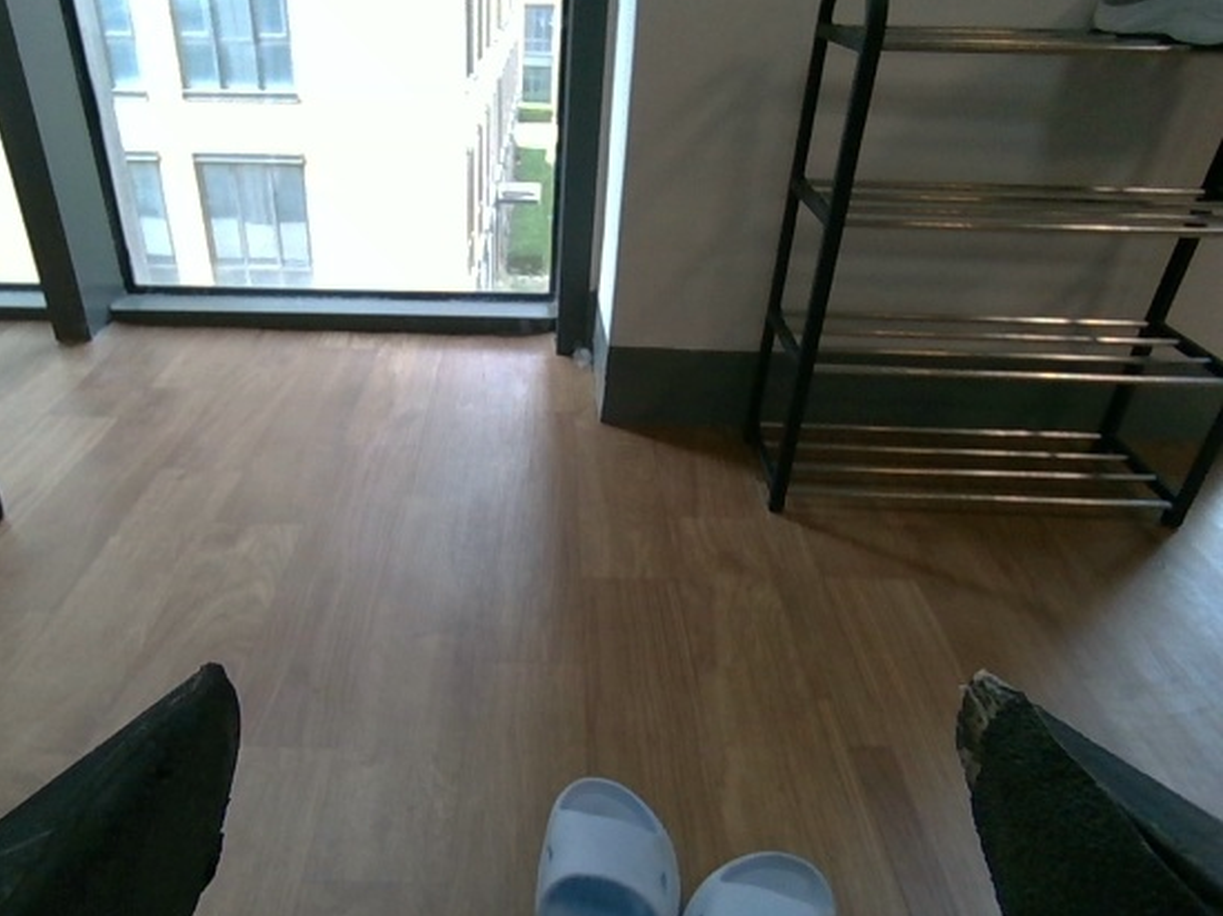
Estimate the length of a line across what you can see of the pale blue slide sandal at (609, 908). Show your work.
Physical span ≈ 9.3 cm
Edge pixels: (536, 902), (678, 914)
Span in the image = √((678 − 536)² + (914 − 902)²) = 143 px
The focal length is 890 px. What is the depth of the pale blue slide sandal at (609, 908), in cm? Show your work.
Distance = focal length × physical span ÷ span in the image = 890 × 9.3 ÷ 143 = 57.9 cm
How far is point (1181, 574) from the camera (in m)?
0.929
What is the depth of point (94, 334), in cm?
154.5
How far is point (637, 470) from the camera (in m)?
1.107
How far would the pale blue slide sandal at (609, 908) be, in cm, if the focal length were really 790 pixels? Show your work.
Distance = focal length × physical span ÷ span in the image = 790 × 9.3 ÷ 143 = 51.4 cm
